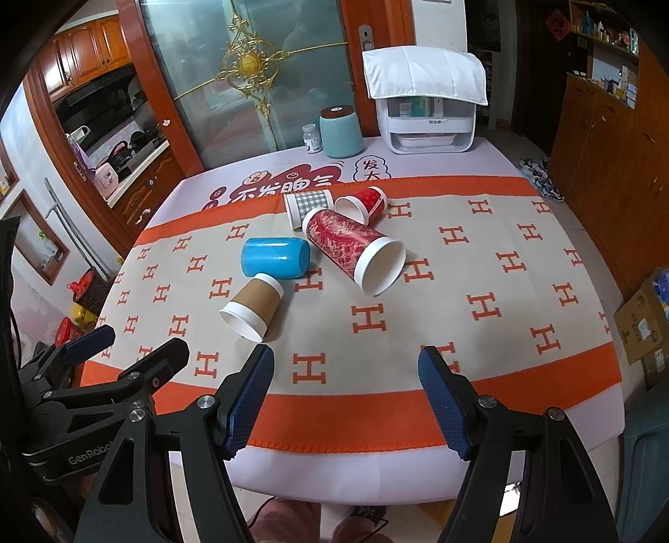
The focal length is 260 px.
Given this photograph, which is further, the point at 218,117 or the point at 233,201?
the point at 218,117

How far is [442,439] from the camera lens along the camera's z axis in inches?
10.57

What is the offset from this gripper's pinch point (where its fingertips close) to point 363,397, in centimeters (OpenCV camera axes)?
(2.2, 11.0, 19.0)

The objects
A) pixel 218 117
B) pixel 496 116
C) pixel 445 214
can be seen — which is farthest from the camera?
pixel 496 116

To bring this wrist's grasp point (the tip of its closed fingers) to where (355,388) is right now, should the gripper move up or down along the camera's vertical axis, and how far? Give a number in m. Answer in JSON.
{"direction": "down", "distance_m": 0.101}

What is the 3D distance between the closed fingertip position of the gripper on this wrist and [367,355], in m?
0.23

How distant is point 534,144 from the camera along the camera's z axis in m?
2.18

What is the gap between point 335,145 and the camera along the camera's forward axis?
657mm

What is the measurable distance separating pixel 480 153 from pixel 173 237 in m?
0.95

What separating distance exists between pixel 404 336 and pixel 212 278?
1.299 feet

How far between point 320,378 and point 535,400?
316 millimetres

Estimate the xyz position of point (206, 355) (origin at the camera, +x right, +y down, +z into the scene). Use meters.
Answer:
(-0.241, 0.118, 0.387)

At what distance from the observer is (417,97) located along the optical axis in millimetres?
527

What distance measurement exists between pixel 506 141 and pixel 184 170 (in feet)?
10.39

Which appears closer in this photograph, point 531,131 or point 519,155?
point 519,155

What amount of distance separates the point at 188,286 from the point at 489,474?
23.03 inches

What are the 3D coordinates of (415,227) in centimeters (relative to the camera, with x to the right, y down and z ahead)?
(13.6, -11.7, 48.2)

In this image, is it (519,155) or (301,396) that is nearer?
(301,396)

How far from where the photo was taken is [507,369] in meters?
0.30

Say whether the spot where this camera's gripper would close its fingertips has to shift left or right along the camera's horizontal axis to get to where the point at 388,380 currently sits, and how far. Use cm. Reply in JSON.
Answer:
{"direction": "right", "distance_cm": 5.7}

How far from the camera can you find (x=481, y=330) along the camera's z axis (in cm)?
34.3

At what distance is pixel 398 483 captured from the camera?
24.7cm

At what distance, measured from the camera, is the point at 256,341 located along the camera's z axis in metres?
0.39

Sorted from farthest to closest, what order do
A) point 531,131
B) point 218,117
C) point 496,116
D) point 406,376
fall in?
point 496,116
point 531,131
point 218,117
point 406,376

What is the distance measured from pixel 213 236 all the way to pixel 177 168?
5.978 feet

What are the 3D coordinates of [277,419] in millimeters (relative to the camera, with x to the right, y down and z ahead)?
(-96, 184, 315)

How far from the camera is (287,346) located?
1.242 ft
